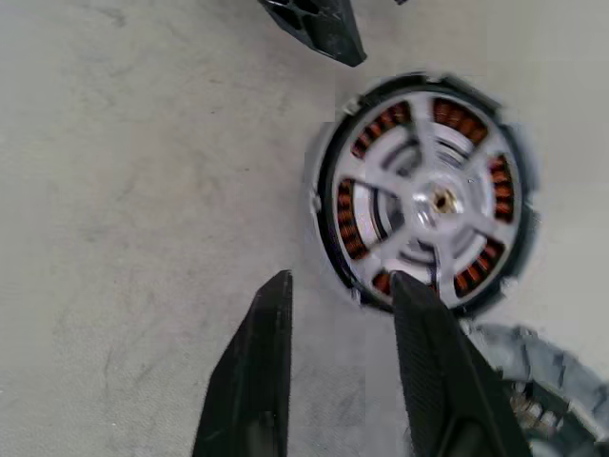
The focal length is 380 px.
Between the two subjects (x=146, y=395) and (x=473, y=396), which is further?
(x=146, y=395)

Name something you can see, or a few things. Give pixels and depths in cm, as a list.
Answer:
- silver spoked rotor (432, 203): 11.9 cm
- black motor housing (508, 270): 13.7 cm

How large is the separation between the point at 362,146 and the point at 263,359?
80 millimetres

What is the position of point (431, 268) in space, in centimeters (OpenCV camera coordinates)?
(4.3, 1.4, 12.2)

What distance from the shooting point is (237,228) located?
15.1 cm

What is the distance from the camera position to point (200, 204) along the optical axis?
0.492 ft

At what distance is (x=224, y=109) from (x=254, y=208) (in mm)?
46

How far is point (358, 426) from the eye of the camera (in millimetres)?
140

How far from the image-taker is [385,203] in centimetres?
12.0

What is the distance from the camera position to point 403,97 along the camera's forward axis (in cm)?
13.1

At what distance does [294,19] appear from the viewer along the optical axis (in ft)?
0.497

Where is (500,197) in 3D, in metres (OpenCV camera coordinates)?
(0.075, -0.010, 0.137)

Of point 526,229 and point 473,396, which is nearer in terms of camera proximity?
point 473,396

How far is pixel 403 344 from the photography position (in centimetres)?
8.5

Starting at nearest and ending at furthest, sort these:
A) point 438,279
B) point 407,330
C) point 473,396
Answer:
point 473,396
point 407,330
point 438,279

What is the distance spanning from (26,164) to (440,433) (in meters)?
0.161

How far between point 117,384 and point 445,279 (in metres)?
0.120

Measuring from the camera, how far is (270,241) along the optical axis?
152 mm
